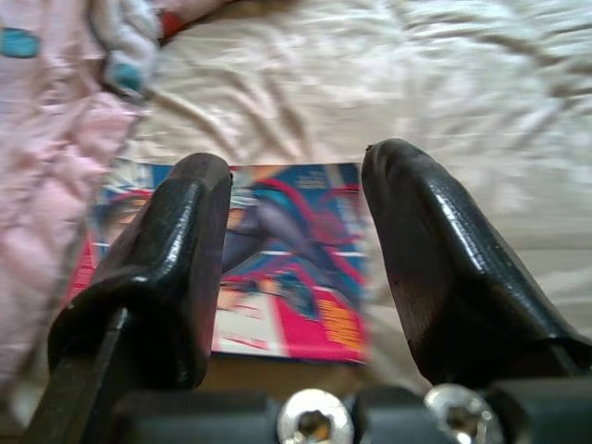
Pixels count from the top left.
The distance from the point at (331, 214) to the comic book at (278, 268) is 5.8 cm.
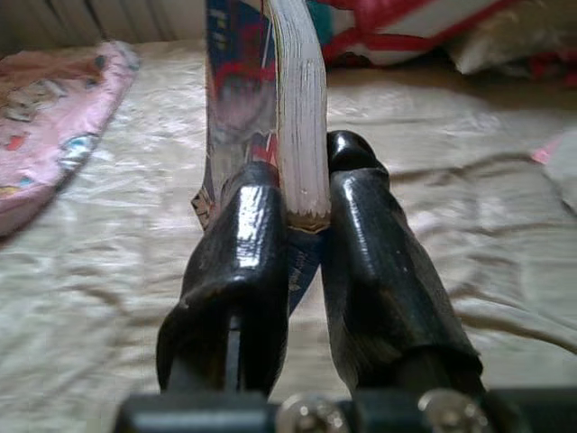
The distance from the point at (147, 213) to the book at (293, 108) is 62.9 cm.
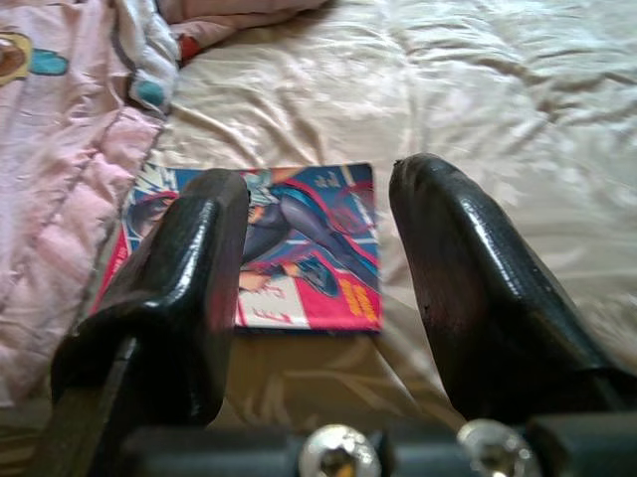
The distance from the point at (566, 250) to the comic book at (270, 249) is 24.5 cm.
